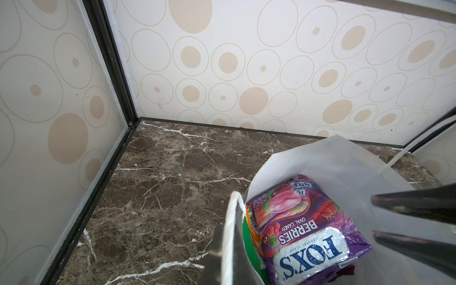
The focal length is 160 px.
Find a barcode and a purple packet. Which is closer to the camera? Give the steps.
Barcode: at (254, 225), depth ≈ 26.5 cm
Purple packet: at (312, 240), depth ≈ 20.1 cm
Comparison: 20.1 < 26.5
Answer: purple packet
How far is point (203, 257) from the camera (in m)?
0.33
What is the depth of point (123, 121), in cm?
57.0
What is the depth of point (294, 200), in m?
0.24
